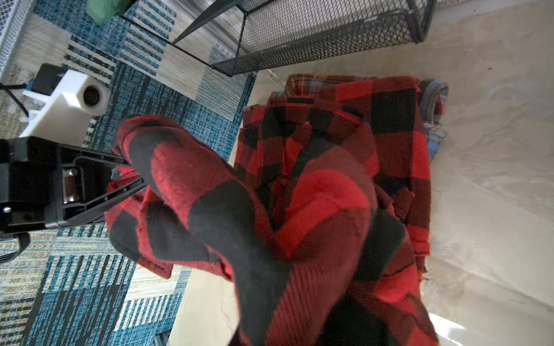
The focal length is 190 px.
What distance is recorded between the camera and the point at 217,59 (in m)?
0.477

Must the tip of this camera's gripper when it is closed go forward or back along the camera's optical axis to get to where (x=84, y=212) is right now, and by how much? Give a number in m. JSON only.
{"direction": "forward", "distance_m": 0.066}

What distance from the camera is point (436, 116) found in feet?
0.667

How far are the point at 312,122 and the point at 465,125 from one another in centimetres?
15.1

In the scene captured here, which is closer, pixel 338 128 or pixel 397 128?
pixel 397 128

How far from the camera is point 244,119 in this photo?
37.9 centimetres

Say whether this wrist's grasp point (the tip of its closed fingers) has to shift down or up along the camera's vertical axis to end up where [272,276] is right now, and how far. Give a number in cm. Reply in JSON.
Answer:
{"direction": "up", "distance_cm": 1.9}

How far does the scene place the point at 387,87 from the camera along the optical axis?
0.654 feet

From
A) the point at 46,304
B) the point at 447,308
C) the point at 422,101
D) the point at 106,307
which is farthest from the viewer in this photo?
the point at 106,307

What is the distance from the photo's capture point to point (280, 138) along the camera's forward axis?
273mm

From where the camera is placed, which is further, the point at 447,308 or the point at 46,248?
the point at 46,248

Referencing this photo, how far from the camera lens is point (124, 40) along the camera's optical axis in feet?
1.171

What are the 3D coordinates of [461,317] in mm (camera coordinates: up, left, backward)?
(-117, -161, -166)

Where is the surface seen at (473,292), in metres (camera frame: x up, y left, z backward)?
(-0.096, -0.170, -0.165)

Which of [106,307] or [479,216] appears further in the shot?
[106,307]

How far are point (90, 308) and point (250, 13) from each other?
26.13 inches

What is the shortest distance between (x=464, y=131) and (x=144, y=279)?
0.644m

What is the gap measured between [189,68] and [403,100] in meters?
0.432

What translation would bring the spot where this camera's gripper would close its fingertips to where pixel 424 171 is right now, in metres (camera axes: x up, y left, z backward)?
(0.050, -0.136, -0.082)

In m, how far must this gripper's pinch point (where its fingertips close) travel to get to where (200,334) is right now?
0.429

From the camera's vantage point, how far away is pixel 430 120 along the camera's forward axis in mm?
199

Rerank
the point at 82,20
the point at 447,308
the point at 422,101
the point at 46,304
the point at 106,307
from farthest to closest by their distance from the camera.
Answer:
the point at 106,307 → the point at 46,304 → the point at 82,20 → the point at 422,101 → the point at 447,308

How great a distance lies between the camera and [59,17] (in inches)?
11.87

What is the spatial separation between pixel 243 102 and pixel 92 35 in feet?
1.027

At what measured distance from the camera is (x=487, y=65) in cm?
19.3

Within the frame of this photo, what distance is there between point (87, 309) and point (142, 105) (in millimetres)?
418

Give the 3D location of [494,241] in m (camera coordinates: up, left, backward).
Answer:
(-0.055, -0.186, -0.164)
